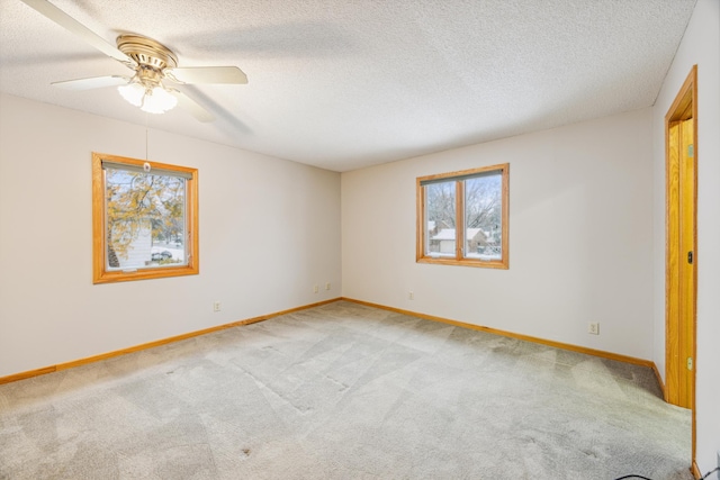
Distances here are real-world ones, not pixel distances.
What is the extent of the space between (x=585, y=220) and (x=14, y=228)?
203 inches

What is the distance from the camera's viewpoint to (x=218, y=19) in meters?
1.58

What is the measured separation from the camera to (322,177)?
507 centimetres

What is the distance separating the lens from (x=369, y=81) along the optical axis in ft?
7.20

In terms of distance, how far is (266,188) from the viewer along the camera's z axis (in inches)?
167

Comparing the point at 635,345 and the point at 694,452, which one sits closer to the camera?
the point at 694,452

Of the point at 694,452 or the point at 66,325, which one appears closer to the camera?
the point at 694,452

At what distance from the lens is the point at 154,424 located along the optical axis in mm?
1911

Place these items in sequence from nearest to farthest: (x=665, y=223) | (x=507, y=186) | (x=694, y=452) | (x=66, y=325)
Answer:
(x=694, y=452) < (x=665, y=223) < (x=66, y=325) < (x=507, y=186)

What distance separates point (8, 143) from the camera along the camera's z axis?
246 centimetres

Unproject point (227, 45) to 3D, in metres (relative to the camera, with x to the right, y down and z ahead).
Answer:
(-0.80, -1.18, 1.80)

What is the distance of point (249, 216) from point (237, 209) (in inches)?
7.0

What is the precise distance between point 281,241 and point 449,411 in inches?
128

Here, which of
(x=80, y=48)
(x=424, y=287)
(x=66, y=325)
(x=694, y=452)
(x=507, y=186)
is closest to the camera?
(x=694, y=452)

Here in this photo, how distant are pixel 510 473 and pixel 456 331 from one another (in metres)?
2.24

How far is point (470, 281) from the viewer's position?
380 centimetres

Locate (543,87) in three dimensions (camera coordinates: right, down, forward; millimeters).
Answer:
(1409, -1172, 2273)

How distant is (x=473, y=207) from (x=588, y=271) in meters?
1.42

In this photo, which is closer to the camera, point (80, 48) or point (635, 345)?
point (80, 48)

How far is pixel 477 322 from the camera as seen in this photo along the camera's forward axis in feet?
12.3

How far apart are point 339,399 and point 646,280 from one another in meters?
2.91

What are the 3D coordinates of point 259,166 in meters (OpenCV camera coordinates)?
(-1.42, -1.03, 4.18)

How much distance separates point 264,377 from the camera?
254 cm
